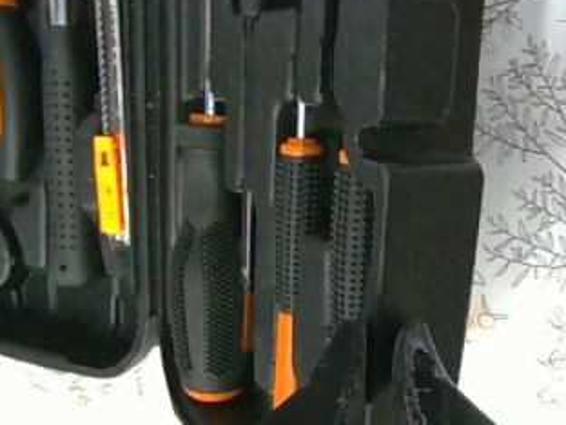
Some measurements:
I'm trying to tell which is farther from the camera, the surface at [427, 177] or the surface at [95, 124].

The surface at [95, 124]

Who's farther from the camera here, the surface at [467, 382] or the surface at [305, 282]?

The surface at [467, 382]

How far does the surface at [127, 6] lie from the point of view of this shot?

23.8 cm

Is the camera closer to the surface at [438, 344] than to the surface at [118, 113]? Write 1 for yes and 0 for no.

1

